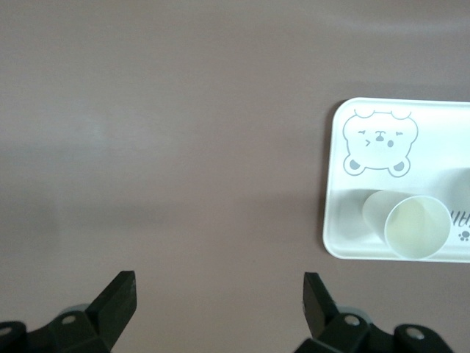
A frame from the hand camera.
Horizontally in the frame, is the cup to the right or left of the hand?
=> right
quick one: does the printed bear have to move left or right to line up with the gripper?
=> left
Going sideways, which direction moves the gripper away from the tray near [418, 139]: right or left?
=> left
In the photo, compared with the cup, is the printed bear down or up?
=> up
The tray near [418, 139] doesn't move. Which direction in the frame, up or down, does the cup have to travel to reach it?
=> up
